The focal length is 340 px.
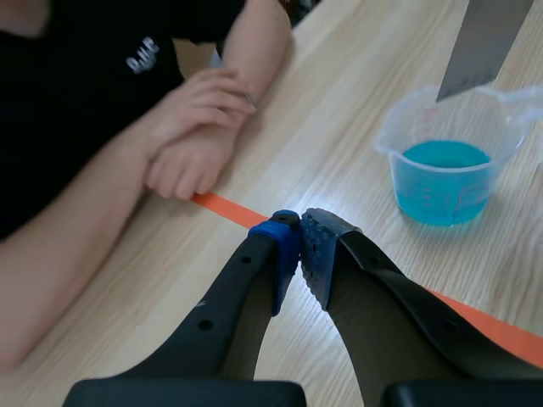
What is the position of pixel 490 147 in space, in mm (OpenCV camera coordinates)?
(176, -51, 268)

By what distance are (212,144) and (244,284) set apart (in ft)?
1.10

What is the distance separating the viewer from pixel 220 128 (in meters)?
0.41

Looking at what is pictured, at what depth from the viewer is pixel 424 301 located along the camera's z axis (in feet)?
0.23

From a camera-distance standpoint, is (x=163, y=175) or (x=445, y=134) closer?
(x=445, y=134)

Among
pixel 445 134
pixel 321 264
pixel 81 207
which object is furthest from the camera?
pixel 81 207

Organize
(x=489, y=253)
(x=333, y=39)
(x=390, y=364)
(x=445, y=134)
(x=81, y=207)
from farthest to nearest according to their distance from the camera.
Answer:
(x=333, y=39)
(x=81, y=207)
(x=445, y=134)
(x=489, y=253)
(x=390, y=364)

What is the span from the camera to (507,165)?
0.30 metres

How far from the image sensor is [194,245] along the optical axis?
1.173ft

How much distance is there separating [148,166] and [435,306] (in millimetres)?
367

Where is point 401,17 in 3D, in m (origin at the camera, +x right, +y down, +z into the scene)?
(0.195, -0.295, 0.503)

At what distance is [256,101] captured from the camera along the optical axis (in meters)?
0.46

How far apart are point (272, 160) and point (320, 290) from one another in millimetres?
302

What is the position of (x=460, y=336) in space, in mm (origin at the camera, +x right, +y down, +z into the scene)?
(35, 24, 62)

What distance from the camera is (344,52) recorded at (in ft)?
1.61

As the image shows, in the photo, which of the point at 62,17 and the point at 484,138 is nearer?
the point at 484,138

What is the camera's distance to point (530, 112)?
23.0 centimetres

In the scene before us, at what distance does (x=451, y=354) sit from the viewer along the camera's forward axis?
5.8cm

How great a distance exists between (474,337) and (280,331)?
0.23 metres

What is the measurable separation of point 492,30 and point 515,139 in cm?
8.2

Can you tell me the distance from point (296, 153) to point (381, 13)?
1.037 feet

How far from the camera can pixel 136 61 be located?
46.6 centimetres

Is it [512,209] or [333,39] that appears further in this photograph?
[333,39]
